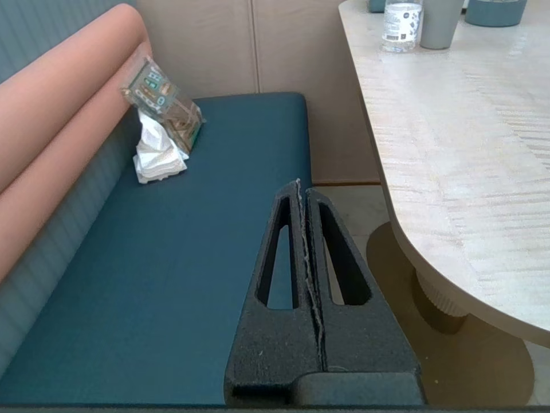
1. Quick one: depth of the surface at x=9, y=247 (cm)? A rough figure will do. Number only.
59
2. Judging from the image, how far is the surface at x=77, y=124 from the surface at x=9, y=247 (cm)? A rough figure will do. Number only.
33
3. Can you measure the surface at x=126, y=22 to the surface at x=154, y=125 (cm)? A rough figure will do. Number only.
34
4. Compared with the surface at x=207, y=283, is the surface at x=126, y=22 farther from the camera? True or false?
true
5. Which is closest to the camera between the surface at x=283, y=39 and the surface at x=77, y=124?
surface at x=77, y=124
6. Seen from the camera, which is farther off, the surface at x=366, y=241 or the surface at x=154, y=125?
surface at x=366, y=241
7. The surface at x=283, y=39 and the surface at x=207, y=283: distance (cm)? A rough figure will do. Number only.
102
